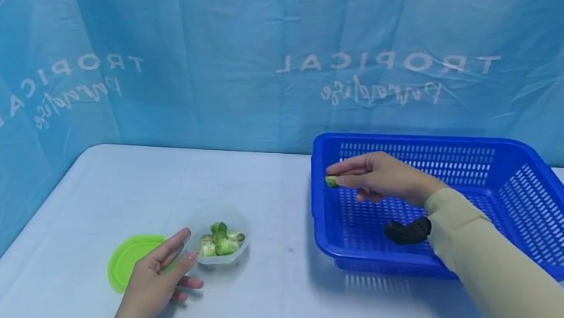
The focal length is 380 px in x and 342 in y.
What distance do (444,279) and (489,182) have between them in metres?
0.222

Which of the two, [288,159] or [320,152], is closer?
[320,152]

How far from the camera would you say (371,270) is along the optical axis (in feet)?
2.031

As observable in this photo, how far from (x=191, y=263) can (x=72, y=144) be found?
438 millimetres

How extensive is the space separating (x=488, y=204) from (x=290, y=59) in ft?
1.441

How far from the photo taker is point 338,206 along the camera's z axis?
1.961 ft

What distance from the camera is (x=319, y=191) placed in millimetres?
594

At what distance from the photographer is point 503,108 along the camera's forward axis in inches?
29.00

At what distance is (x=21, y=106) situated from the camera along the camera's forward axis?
0.575m

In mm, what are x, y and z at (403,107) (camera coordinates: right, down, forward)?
(233, -113, 760)

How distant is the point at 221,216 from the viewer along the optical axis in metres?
0.691

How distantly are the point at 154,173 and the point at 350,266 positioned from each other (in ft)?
1.380

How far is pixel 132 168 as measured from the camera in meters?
0.785

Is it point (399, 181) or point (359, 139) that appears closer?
point (399, 181)

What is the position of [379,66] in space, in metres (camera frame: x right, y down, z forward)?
(0.178, -0.189, 0.704)

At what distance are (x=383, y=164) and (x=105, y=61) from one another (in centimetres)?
54.4

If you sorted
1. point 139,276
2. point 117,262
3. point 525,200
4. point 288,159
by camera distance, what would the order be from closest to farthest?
point 139,276, point 117,262, point 525,200, point 288,159

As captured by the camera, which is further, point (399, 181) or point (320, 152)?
point (320, 152)

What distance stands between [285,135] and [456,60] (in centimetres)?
34.1

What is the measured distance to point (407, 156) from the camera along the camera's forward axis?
73.4 centimetres

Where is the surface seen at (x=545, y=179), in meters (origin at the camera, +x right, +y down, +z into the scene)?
(0.387, 0.029, 0.627)

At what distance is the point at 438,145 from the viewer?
0.720m

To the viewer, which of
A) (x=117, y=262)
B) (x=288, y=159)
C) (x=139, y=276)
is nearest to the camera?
(x=139, y=276)
